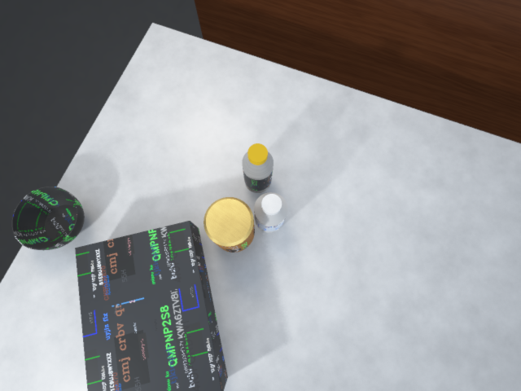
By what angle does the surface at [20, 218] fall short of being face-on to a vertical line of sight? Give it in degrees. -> 82 degrees
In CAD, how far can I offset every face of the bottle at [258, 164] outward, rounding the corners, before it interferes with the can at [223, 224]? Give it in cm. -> 4.5 centimetres
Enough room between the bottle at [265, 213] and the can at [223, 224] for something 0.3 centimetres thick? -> yep
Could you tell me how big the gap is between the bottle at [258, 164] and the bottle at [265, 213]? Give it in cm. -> 2.3 centimetres
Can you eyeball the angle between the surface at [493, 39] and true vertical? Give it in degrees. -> 0 degrees
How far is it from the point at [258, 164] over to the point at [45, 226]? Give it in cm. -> 40.4 centimetres
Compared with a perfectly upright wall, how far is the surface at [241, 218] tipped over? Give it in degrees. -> 90 degrees
